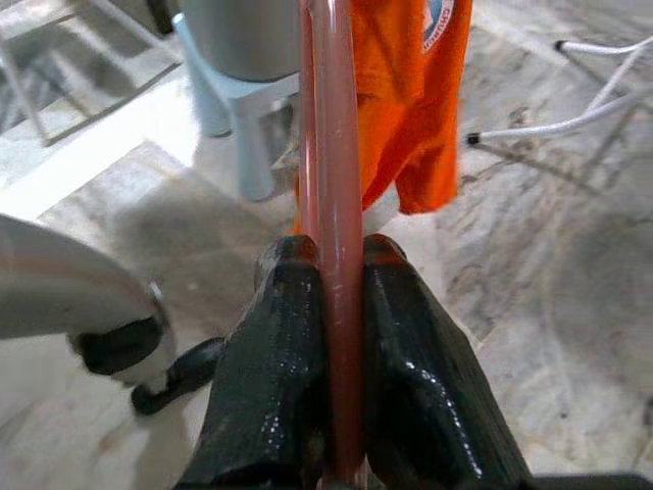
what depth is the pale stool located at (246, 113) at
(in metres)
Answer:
~0.744 m.
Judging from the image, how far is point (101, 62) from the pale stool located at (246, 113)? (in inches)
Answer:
~25.9 in.
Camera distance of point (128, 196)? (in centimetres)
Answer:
~92.6 cm.
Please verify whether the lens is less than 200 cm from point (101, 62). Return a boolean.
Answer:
True
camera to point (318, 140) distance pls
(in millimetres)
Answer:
~83 mm.
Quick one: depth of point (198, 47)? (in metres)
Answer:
~0.705 m.
